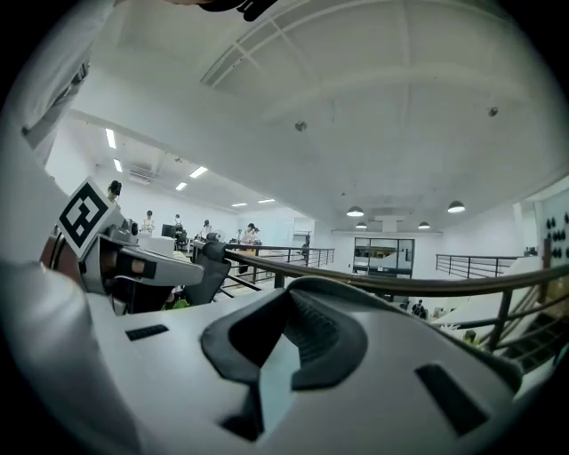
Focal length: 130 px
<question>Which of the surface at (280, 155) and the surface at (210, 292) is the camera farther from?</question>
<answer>the surface at (280, 155)</answer>
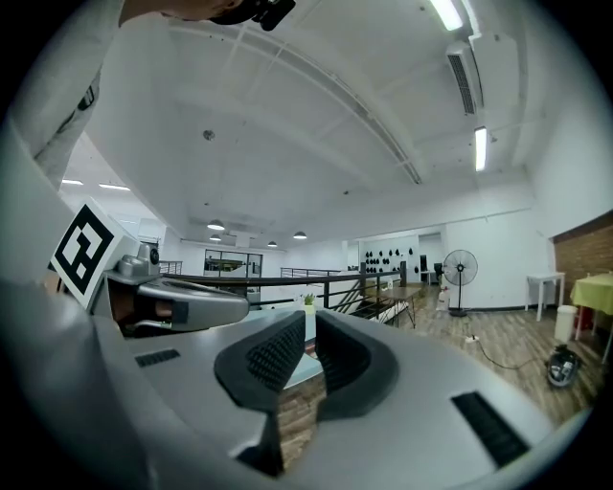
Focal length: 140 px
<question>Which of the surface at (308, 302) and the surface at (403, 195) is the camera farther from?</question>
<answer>the surface at (403, 195)</answer>
